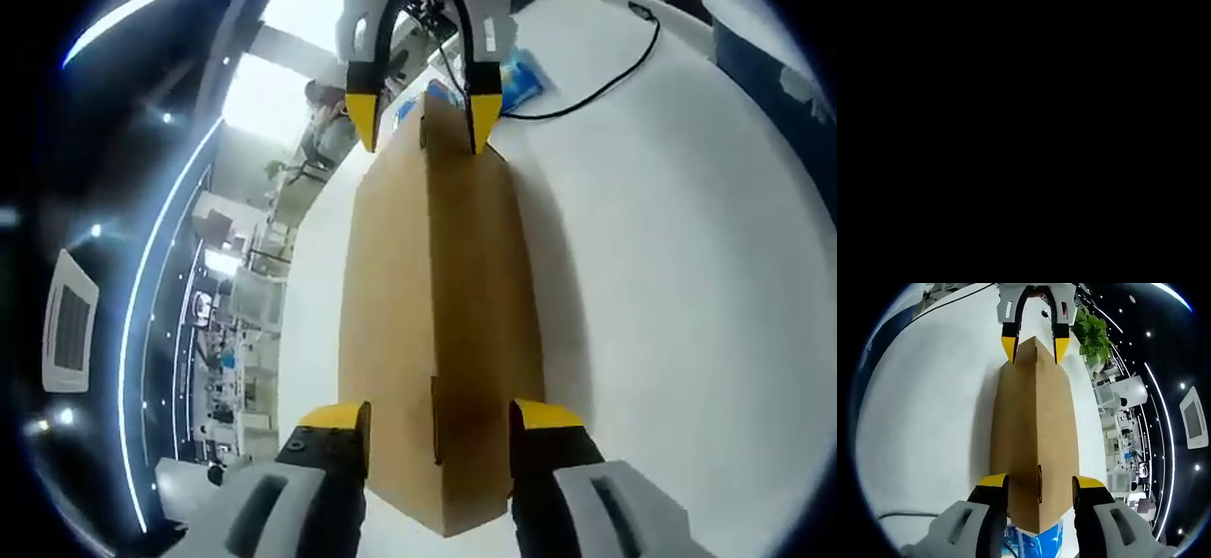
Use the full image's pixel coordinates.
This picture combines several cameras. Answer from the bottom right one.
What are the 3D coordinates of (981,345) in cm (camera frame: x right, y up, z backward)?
(-12.9, 18.2, -22.2)

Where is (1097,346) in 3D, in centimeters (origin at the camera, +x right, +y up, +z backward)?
(32.8, 40.3, -48.3)

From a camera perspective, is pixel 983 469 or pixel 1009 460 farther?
pixel 983 469

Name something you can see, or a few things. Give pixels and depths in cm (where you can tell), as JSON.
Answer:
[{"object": "leafy green potted plant", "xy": [1092, 337], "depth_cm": 46.2}, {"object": "shoe box", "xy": [1035, 426]}]

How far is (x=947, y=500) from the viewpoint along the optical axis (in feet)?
0.373

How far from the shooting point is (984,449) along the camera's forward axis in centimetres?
18.8

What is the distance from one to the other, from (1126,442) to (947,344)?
619.4cm

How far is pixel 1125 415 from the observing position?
4.641m

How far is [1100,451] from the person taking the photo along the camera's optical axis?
0.715 meters

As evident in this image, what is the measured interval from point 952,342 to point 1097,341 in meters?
0.635

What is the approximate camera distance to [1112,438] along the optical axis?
12.595 feet

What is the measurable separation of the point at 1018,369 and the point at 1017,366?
13 mm

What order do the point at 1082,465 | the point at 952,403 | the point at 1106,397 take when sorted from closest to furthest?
1. the point at 952,403
2. the point at 1082,465
3. the point at 1106,397

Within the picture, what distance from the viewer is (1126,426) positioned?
14.893 feet

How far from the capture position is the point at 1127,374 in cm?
433.8

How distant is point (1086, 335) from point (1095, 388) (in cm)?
233.6

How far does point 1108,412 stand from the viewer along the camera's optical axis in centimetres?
267.5

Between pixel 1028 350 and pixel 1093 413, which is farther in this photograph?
pixel 1093 413
